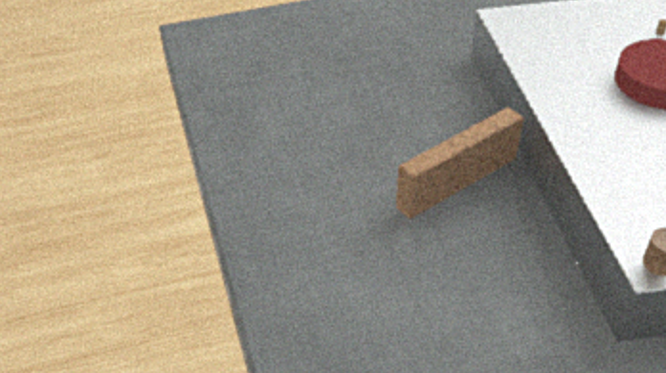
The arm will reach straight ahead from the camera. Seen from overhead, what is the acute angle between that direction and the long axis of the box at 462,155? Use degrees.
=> 54°
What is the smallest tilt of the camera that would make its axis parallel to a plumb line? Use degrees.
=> 47°
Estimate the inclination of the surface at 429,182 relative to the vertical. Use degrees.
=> 0°
